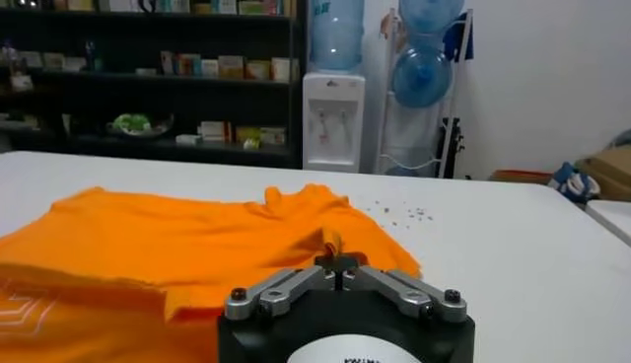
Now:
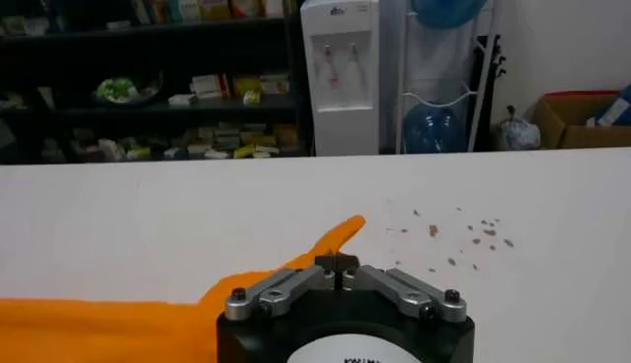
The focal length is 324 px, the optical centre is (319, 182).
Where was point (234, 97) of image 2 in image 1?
[235, 142]
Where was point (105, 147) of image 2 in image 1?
hidden
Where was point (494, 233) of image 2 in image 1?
[422, 214]
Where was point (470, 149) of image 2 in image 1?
hidden
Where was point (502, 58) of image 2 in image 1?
[461, 137]
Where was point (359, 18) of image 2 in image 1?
[349, 91]
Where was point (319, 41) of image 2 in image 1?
[315, 105]
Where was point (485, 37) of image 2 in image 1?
[447, 119]
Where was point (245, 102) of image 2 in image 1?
[246, 147]
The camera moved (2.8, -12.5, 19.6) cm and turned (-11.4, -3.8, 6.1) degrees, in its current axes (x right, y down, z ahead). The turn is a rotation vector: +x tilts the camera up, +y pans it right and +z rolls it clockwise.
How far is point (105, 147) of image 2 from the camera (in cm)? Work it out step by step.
Same point in image 1: hidden, so can't triangulate
Depth ≈ 193.9 cm
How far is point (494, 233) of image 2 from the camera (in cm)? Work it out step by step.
Same point in image 1: (422, 214)
Lens distortion: small
Corrected for the turn = (422, 214) rotated by (11.4, 3.8, -6.1) degrees = (446, 137)
Disparity in y = 137 − 233 = -96 px
Pixels from centre = 137 − 182 = -45 px
Depth = (focal length × move down − pixels from centre × move ahead) / disparity = (324 × (-12.5) − (-45) × 19.6) / (-96) = (-4050 − (-882)) / (-96) = -3168 / (-96) = 33.0 cm
